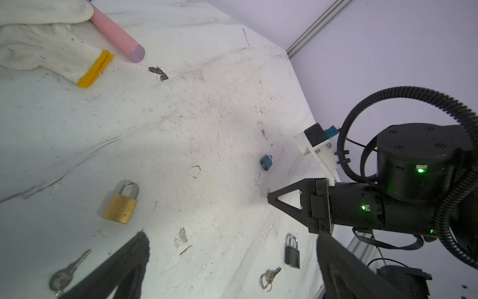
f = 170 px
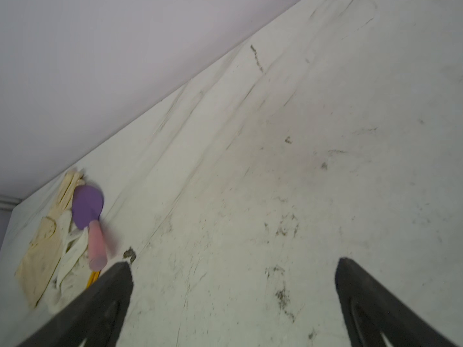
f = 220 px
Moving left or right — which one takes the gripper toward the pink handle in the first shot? Left
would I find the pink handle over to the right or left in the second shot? Left
